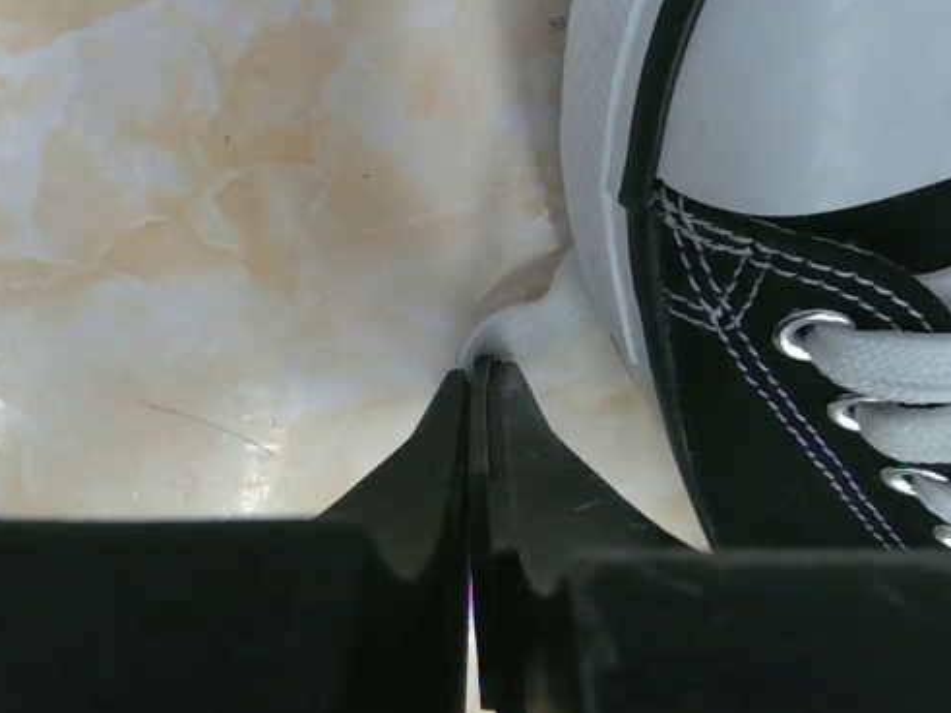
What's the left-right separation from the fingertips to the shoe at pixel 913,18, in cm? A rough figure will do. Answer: Right by 4 cm
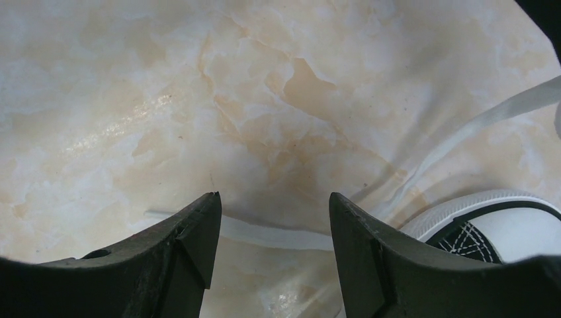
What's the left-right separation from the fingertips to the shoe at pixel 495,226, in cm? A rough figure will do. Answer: Right by 12 cm
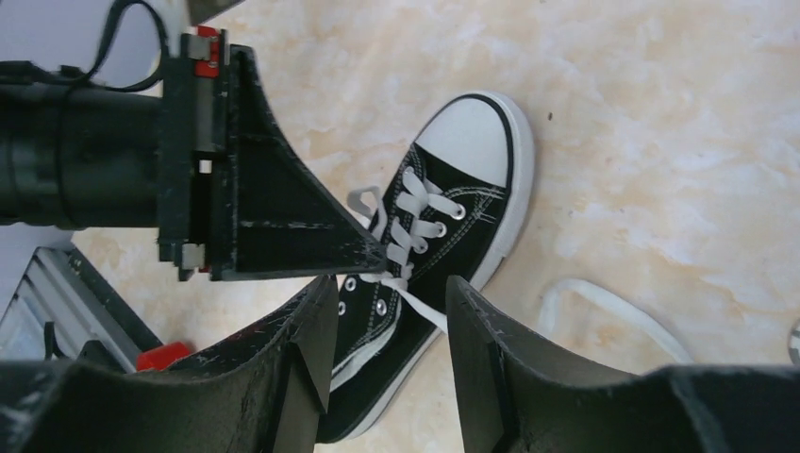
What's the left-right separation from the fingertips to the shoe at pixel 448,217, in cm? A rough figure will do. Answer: Right by 3 cm
